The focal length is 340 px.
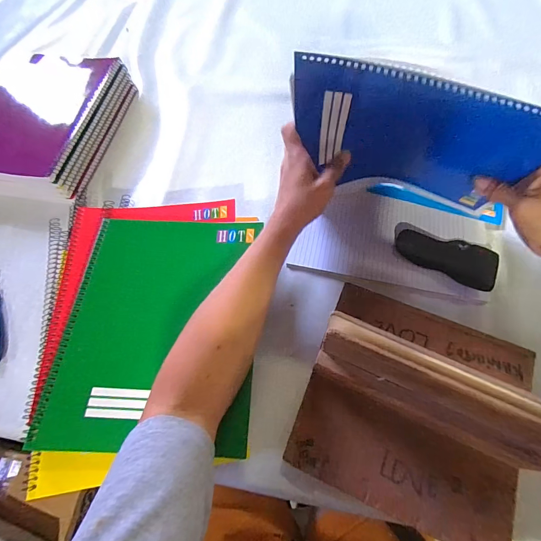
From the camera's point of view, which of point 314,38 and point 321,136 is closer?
point 321,136

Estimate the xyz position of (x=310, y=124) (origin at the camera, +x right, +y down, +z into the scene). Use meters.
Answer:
(0.043, -0.157, 0.352)

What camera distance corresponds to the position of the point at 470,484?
1.038 feet

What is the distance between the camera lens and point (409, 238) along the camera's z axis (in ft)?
1.424

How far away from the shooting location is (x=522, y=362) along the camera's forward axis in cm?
35.2

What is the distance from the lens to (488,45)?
1.870 feet

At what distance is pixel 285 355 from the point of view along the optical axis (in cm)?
39.7

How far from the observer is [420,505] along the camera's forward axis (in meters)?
0.313

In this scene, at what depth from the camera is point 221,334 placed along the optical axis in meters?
0.306

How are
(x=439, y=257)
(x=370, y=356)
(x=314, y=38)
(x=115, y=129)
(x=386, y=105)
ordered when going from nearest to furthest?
(x=370, y=356) → (x=386, y=105) → (x=439, y=257) → (x=115, y=129) → (x=314, y=38)

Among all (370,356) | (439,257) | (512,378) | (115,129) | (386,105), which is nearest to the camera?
(370,356)

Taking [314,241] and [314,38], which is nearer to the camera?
[314,241]

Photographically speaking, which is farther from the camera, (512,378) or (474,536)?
(512,378)

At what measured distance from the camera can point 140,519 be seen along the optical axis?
7.85 inches

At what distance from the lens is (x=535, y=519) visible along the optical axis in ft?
1.061

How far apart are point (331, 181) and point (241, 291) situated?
15.1cm

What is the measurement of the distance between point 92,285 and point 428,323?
1.235 feet

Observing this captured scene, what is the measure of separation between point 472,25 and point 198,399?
771 millimetres

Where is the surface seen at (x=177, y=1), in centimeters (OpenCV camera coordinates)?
(-19.8, -57.4, 69.2)

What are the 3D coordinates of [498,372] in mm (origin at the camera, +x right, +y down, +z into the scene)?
(236, 104, 351)

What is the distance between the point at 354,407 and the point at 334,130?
0.958 feet

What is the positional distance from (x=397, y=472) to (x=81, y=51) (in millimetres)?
825
